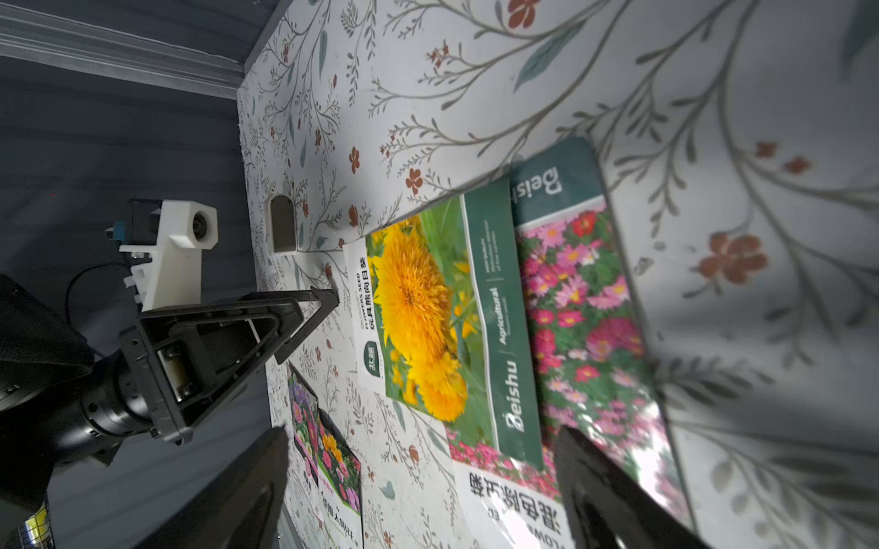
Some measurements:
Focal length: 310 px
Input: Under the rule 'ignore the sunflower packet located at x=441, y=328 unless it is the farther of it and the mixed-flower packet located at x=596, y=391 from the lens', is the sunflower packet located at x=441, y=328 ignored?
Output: no
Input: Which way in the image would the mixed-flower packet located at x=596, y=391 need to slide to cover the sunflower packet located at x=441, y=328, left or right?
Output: left
